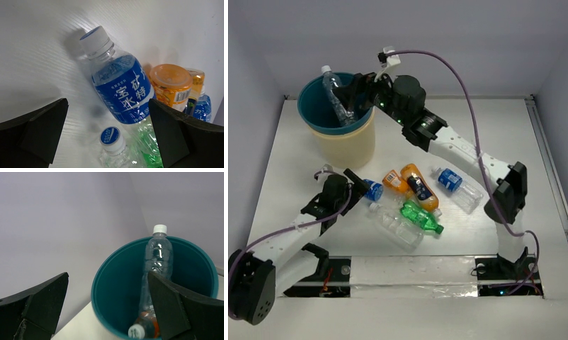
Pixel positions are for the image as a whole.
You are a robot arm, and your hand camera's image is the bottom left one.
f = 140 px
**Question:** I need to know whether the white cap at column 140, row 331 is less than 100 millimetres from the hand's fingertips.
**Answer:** no

